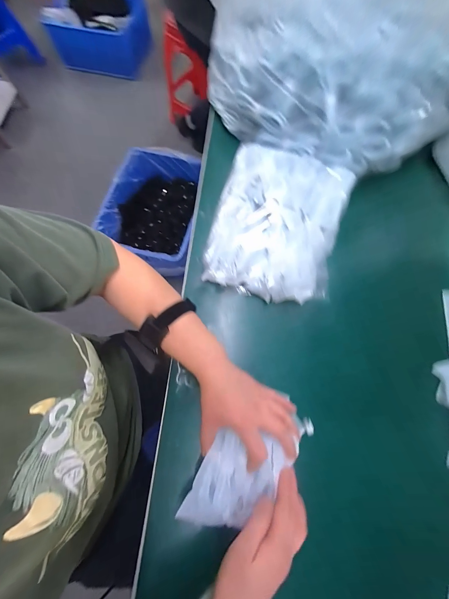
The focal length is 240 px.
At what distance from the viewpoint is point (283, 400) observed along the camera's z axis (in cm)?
33.6

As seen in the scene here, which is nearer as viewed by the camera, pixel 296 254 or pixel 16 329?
pixel 16 329

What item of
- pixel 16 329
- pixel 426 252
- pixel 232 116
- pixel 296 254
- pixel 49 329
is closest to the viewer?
pixel 16 329

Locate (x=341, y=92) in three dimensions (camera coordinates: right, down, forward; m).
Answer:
(0.194, -0.342, 0.396)

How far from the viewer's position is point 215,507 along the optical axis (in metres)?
0.299

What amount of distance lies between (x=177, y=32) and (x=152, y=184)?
701 millimetres

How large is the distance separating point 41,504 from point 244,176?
0.481 meters

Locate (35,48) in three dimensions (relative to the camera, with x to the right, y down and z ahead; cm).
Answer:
(-122.1, -161.9, 154.2)

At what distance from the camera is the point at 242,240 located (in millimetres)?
385

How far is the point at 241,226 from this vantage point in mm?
390

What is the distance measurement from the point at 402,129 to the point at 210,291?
439 mm

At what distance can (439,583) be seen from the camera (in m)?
0.320

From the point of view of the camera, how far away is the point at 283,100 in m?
0.417

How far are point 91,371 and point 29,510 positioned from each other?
0.125 m

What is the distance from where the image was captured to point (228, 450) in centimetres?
32.0

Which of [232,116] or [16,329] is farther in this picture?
[232,116]

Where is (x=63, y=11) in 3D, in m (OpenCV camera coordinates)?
(-0.906, -1.623, 1.349)

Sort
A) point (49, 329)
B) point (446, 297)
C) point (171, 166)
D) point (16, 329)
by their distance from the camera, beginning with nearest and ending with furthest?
point (16, 329) < point (49, 329) < point (446, 297) < point (171, 166)

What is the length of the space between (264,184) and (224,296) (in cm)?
19.9

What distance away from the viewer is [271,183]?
401 mm

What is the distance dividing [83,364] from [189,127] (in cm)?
149.9

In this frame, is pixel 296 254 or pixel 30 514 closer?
pixel 30 514

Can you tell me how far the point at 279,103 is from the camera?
0.423 metres
